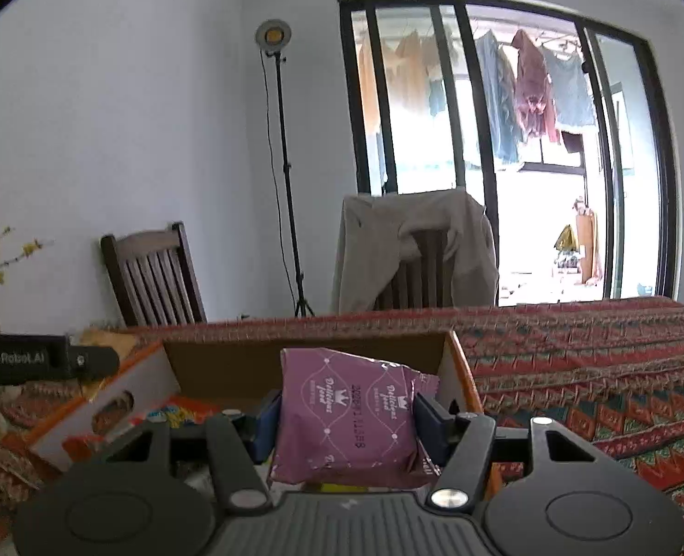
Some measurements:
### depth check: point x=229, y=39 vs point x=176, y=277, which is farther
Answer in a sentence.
I think point x=229, y=39.

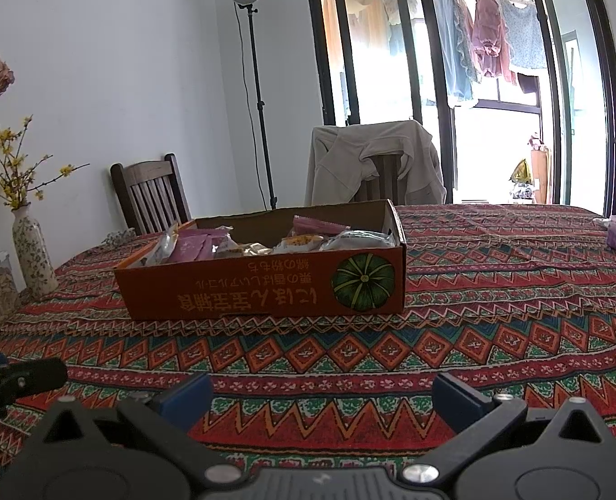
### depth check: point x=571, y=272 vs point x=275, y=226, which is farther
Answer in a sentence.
I think point x=275, y=226.

